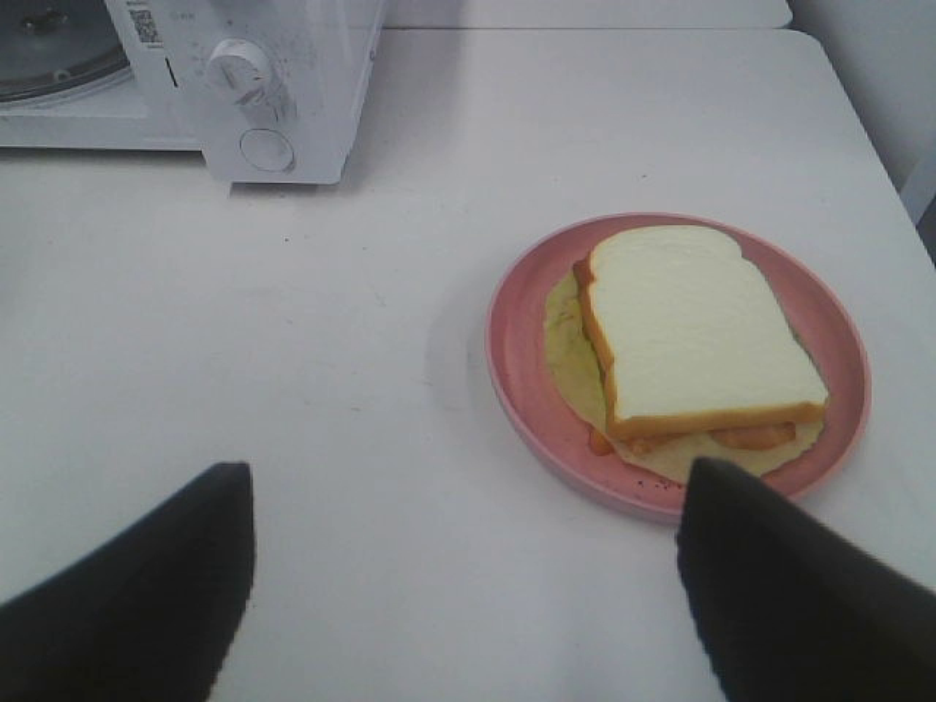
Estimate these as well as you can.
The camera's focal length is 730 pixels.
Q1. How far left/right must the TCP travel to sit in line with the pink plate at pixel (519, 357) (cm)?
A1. Around 3.7 cm right.

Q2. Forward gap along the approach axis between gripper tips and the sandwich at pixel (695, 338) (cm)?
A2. Estimated 25.3 cm.

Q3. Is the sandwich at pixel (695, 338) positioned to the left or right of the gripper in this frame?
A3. It's right for the sandwich at pixel (695, 338).

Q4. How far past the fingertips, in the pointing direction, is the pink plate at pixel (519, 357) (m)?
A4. Roughly 0.292 m.

